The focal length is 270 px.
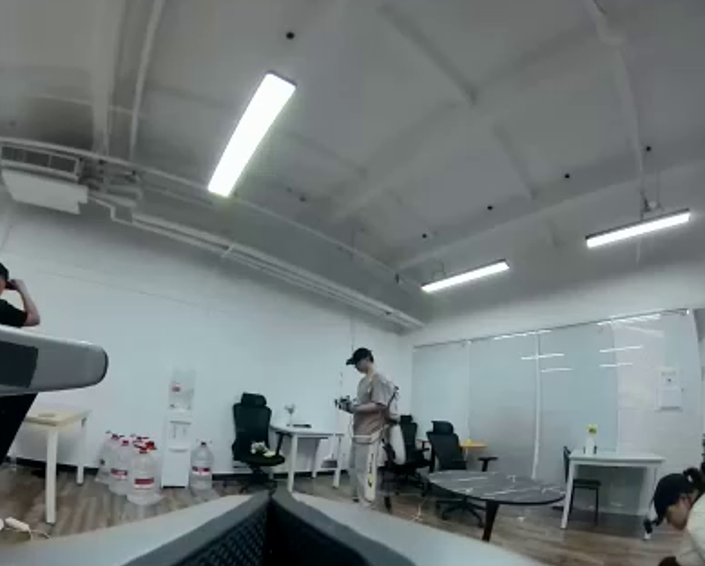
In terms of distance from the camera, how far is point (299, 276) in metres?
3.526

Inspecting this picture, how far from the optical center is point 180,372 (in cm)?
236.7

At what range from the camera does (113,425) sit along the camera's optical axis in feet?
5.736

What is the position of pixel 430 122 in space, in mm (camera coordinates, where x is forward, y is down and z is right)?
(2806, -1620, 822)

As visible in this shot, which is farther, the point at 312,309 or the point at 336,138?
the point at 312,309

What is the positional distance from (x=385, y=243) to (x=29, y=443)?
5.398 m

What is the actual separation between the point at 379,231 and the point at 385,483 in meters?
3.731

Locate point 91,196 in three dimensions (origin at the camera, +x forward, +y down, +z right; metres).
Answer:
(1.983, -1.044, -2.415)

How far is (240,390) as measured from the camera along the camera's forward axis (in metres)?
2.854

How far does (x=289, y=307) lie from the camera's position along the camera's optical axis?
12.372ft

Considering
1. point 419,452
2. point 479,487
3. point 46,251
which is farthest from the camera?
point 419,452

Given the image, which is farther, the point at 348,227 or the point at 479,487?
the point at 348,227

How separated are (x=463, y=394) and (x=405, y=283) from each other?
6.767 ft

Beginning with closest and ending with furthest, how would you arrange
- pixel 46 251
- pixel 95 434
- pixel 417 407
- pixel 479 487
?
pixel 479 487 < pixel 95 434 < pixel 46 251 < pixel 417 407

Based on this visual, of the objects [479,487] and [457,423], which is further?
[457,423]

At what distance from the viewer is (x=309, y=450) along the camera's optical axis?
3.307m

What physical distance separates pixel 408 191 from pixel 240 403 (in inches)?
131.23

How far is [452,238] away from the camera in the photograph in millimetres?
4135

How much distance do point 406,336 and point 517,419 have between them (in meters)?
2.456

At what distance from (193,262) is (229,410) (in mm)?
1863

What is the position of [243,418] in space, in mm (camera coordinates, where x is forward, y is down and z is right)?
(2677, 1515, -1204)

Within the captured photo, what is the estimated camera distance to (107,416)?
1.748 meters

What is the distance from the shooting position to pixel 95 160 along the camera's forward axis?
6.449 ft
